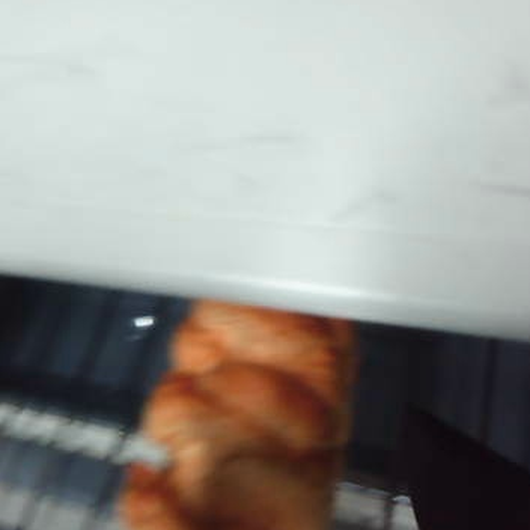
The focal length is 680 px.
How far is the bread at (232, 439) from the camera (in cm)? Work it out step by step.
Real size ≈ 5.6 cm
Endpoints: (141, 419), (343, 464)
Size in pixels = √((343 − 141)² + (464 − 419)²) = 207 px
Distance from the camera = focal length × real size / size in pixels = 680 × 5.6 / 207 = 18.4 cm
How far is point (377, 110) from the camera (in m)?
0.12
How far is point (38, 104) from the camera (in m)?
0.15
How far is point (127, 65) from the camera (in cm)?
14.7
